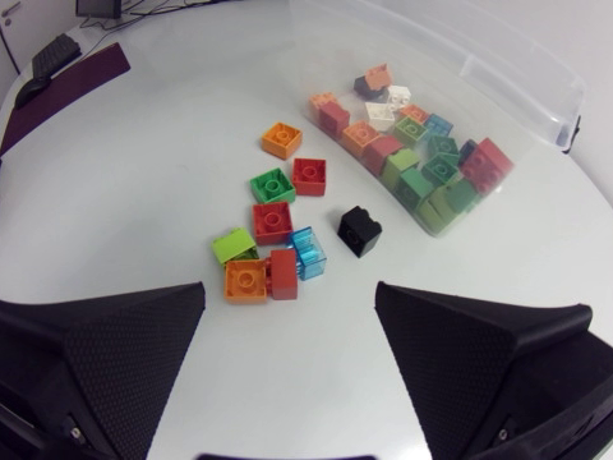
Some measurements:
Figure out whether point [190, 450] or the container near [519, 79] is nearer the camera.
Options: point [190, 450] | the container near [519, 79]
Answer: point [190, 450]
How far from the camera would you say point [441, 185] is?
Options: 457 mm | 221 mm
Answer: 221 mm
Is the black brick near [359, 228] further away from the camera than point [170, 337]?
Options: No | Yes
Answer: Yes
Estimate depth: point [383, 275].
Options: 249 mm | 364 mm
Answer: 249 mm
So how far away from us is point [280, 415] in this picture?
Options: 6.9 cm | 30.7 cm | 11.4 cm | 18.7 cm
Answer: 18.7 cm
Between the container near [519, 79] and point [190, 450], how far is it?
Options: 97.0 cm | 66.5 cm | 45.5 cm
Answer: 45.5 cm
